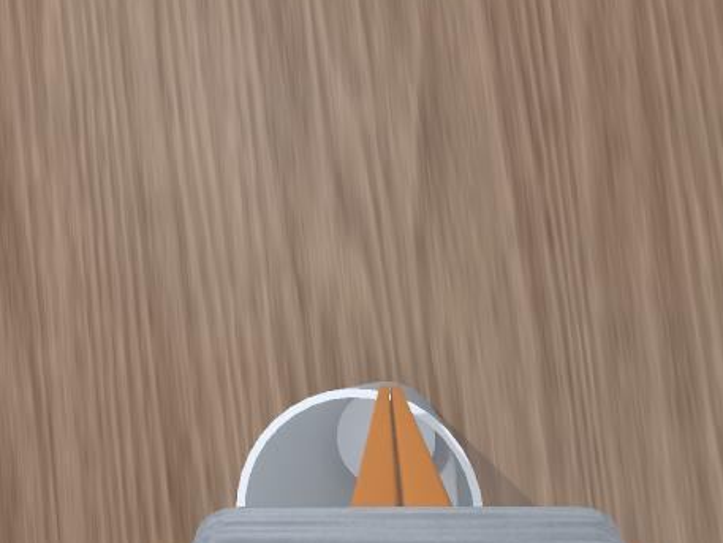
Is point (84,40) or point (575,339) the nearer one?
Looking at point (84,40) and point (575,339), the camera sits closer to point (575,339).

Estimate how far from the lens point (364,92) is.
The scene depth at point (364,92) is 311 millimeters.

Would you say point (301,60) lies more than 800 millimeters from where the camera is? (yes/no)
no

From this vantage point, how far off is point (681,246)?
Measured from the camera, point (681,246) is 282 millimeters away.

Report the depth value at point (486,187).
From the lens, point (486,187) is about 298 millimeters away.

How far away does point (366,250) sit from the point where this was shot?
The range from the camera to point (366,250) is 304 millimeters.

